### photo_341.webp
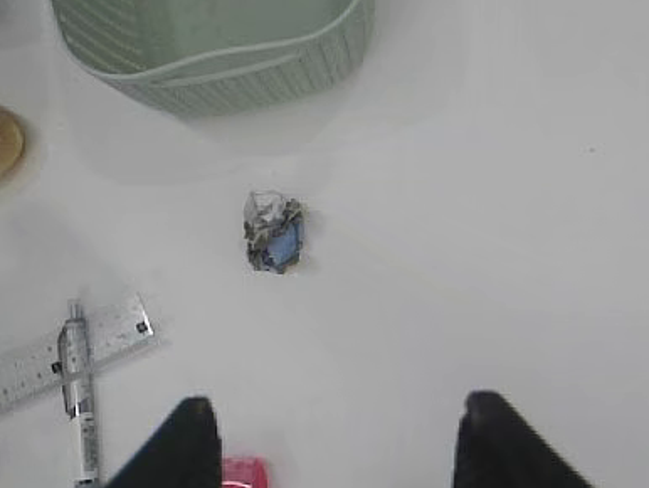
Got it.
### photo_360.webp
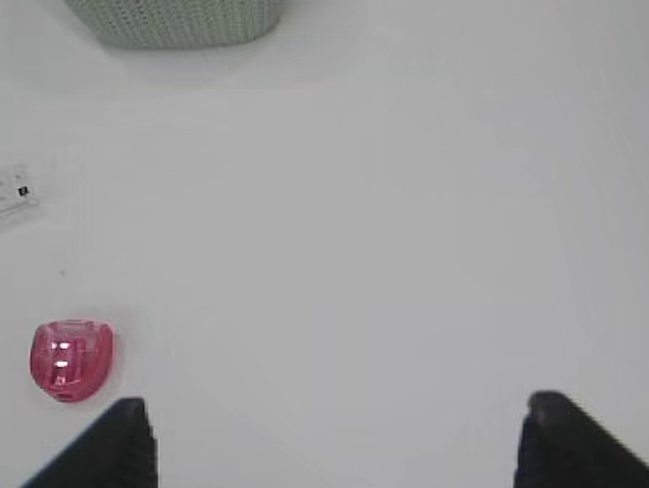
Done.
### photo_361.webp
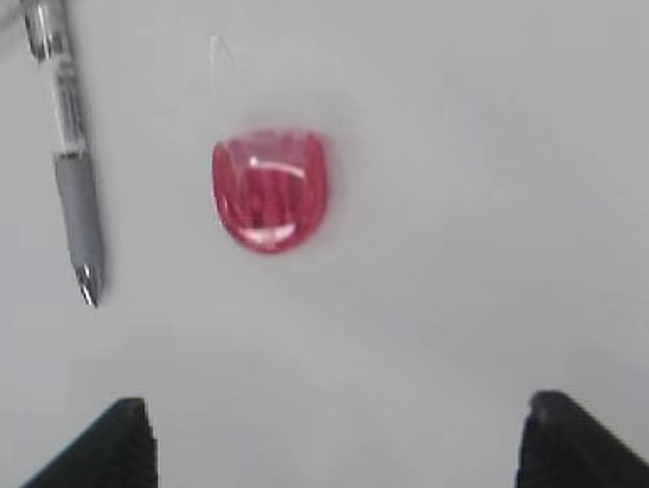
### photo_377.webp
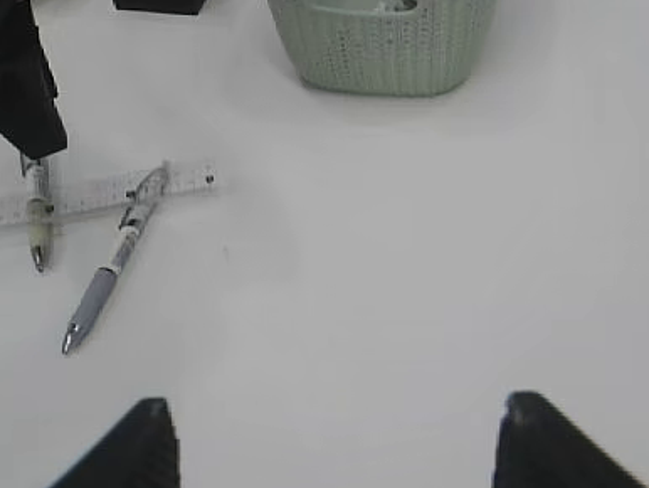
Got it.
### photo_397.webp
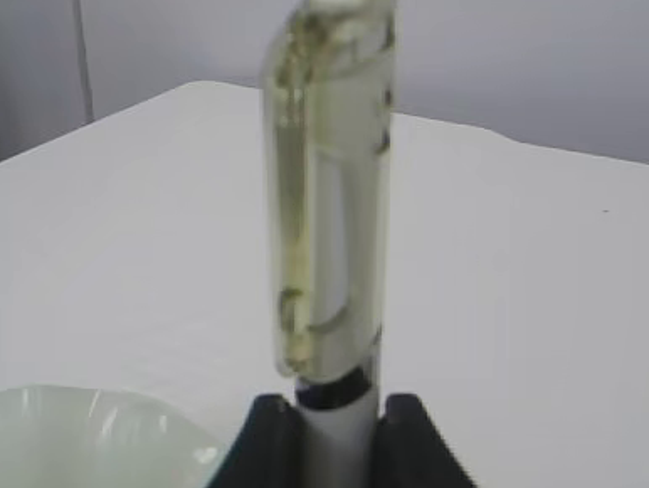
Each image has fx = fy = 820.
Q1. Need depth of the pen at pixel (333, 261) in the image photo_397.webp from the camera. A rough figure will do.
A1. around 10 cm

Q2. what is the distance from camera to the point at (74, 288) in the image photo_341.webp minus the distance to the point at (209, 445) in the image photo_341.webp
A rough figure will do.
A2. around 35 cm

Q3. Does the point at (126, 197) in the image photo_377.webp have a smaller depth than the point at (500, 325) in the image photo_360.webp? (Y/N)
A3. N

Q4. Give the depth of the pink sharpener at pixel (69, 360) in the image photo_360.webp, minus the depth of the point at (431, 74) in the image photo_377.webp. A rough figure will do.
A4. -13 cm

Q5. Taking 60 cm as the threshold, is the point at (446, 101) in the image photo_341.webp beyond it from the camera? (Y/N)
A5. N

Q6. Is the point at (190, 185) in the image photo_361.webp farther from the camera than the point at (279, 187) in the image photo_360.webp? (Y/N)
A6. N

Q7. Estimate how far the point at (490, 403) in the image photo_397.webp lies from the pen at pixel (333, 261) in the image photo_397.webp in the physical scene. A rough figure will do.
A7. around 42 cm

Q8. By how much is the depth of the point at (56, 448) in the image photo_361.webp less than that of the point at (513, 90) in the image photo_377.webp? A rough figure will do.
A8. 24 cm

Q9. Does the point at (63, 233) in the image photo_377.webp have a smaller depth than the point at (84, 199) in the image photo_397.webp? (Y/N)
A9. Y

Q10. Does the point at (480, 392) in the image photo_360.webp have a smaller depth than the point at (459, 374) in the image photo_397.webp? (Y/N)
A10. Y

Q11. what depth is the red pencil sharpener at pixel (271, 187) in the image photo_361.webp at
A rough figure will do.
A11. around 27 cm

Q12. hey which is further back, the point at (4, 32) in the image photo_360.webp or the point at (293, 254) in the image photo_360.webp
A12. the point at (4, 32) in the image photo_360.webp

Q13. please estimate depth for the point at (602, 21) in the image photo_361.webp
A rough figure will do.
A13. around 26 cm

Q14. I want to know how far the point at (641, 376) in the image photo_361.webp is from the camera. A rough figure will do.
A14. around 27 cm

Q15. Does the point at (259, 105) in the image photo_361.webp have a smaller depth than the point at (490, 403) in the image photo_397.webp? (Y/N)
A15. Y

